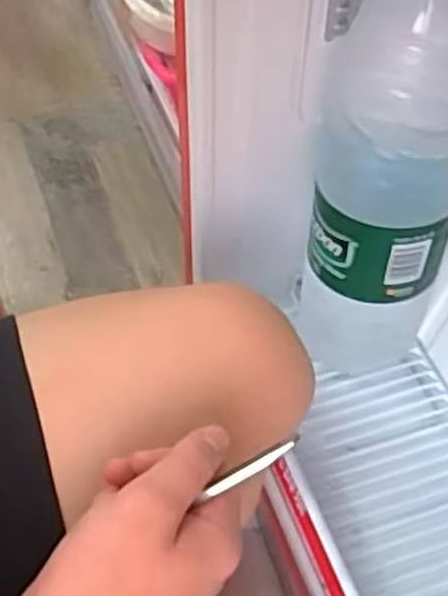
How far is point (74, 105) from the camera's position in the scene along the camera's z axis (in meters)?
1.154

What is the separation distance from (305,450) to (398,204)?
183 mm

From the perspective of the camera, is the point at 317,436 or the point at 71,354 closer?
the point at 71,354

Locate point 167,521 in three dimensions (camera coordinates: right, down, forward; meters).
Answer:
(-0.024, 0.093, 0.309)

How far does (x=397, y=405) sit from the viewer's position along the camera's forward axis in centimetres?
55.2

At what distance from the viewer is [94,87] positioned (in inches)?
46.19

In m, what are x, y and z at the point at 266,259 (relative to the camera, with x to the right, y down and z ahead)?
(0.032, -0.030, 0.585)

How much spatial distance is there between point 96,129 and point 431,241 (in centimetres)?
76.7

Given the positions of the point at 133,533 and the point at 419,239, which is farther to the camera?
the point at 419,239

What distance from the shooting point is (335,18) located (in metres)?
0.437

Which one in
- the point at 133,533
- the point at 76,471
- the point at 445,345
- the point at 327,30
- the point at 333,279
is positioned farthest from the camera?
the point at 445,345

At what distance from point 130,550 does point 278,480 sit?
0.214 meters

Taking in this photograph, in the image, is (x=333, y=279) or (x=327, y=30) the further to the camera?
(x=333, y=279)

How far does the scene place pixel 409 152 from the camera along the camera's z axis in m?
0.495

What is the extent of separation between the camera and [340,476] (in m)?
0.515

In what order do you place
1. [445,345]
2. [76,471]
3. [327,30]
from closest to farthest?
[76,471]
[327,30]
[445,345]

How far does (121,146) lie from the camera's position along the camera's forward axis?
1.095 m

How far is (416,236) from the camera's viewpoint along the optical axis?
17.39 inches

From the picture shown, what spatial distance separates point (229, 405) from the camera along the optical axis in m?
0.392

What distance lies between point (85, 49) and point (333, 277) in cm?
86.9

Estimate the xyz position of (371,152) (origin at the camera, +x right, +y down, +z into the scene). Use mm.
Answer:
(96, -95, 502)

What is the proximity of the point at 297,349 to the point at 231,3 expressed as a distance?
201 mm

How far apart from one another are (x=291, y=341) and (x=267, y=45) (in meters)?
0.175
